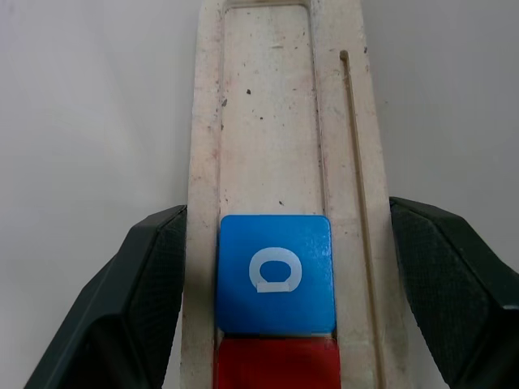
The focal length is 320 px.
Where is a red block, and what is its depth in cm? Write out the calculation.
Location: (251, 364)
Edge pixels: (217, 363), (339, 363)
Size in pixels = 339 − 217 = 122 px
Real size ≈ 3.1 cm
Distance from the camera = focal length × real size / size in pixels = 320 × 3.1 / 122 = 8.1 cm
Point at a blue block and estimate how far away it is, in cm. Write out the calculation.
Location: (274, 289)
Edge pixels: (275, 215), (275, 334)
Size in pixels = 334 − 215 = 119 px
Real size ≈ 3.2 cm
Distance from the camera = focal length × real size / size in pixels = 320 × 3.2 / 119 = 8.6 cm
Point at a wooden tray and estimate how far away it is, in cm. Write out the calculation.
Location: (285, 141)
Edge pixels: (189, 194), (387, 194)
Size in pixels = 387 − 189 = 198 px
Real size ≈ 6.0 cm
Distance from the camera = focal length × real size / size in pixels = 320 × 6.0 / 198 = 9.7 cm
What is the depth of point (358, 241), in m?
0.092
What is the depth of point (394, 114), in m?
0.102
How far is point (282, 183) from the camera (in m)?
0.102
